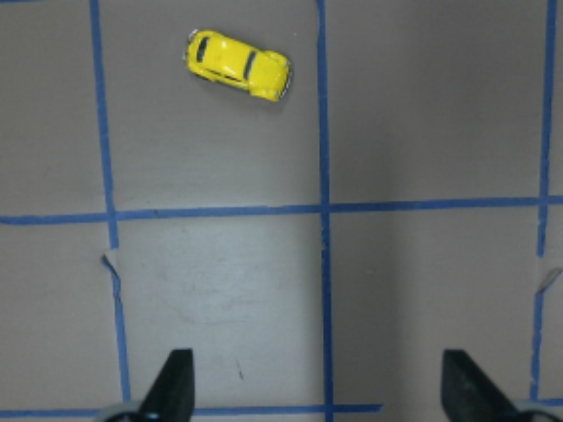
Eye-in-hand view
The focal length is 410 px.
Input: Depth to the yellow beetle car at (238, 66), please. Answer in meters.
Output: 0.414 m
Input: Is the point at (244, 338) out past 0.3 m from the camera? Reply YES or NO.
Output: YES
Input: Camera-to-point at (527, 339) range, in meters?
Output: 0.473 m
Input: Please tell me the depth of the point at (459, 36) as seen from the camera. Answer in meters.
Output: 0.434 m
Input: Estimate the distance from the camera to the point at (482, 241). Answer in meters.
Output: 0.460 m
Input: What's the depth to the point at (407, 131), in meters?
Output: 0.447 m
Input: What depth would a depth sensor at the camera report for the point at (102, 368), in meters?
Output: 0.487 m
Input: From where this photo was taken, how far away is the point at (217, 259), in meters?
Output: 0.468 m
